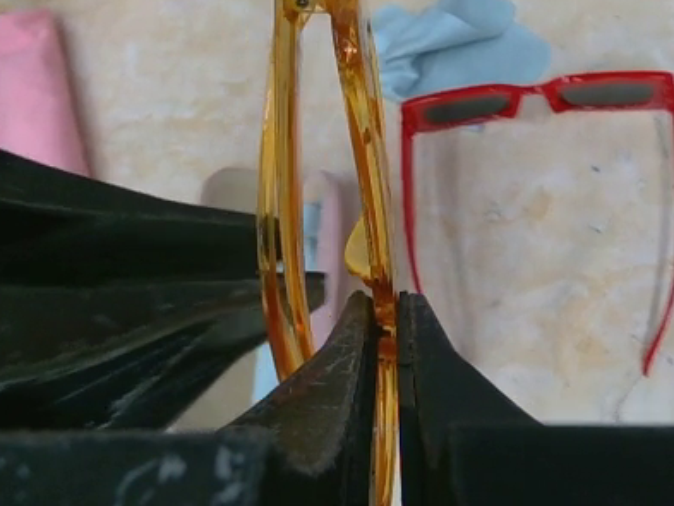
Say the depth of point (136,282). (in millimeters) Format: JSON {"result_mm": 154}
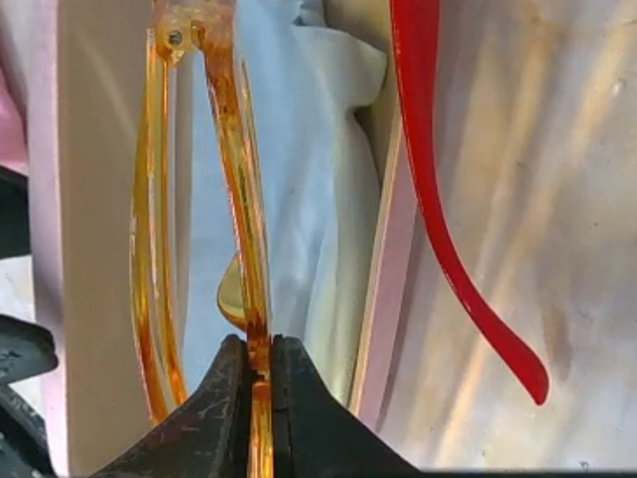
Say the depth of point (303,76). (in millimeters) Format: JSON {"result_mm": 172}
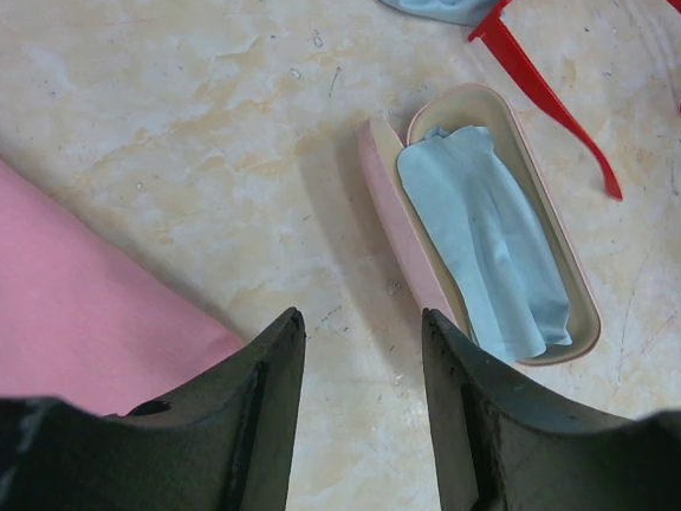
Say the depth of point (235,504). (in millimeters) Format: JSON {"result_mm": 75}
